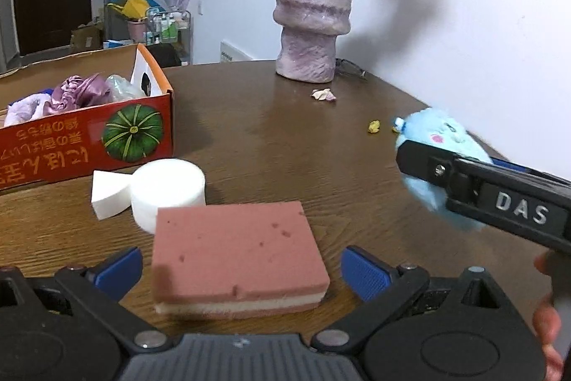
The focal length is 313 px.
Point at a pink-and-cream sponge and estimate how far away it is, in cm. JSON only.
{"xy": [237, 259], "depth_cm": 17.5}
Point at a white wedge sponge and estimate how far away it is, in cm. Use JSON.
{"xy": [106, 191], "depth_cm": 23.2}
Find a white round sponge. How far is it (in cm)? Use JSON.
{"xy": [168, 186], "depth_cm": 22.5}
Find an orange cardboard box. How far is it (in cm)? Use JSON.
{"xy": [36, 147], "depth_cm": 23.5}
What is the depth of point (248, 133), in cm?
36.8
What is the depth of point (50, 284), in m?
0.08
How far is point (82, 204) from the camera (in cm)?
24.7
